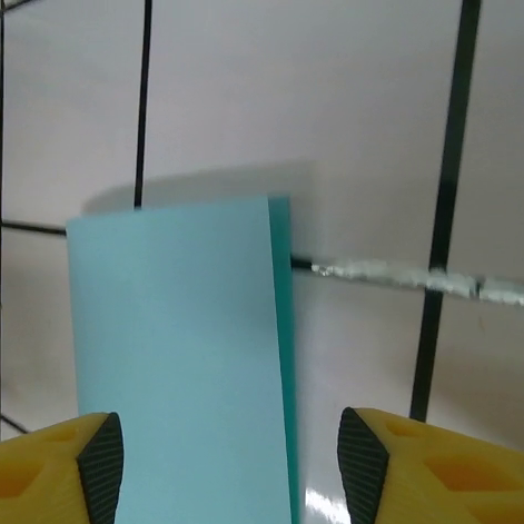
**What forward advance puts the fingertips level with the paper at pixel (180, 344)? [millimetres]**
approximately 51 mm

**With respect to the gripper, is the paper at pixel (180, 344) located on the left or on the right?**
left

